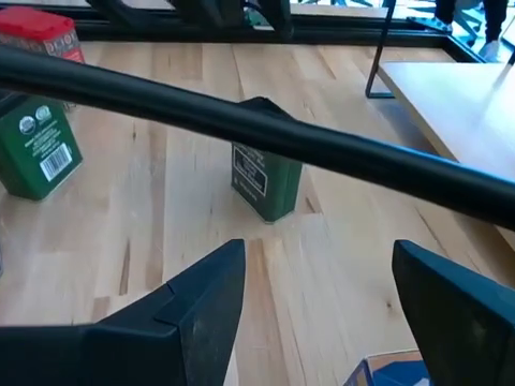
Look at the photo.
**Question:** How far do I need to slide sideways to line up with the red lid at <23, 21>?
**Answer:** Should be 249 mm to the left.

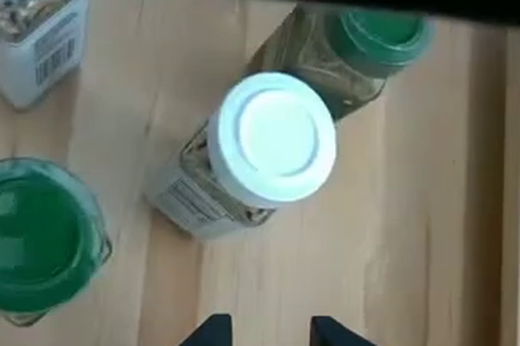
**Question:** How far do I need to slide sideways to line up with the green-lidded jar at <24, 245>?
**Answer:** Should be 66 mm to the left.

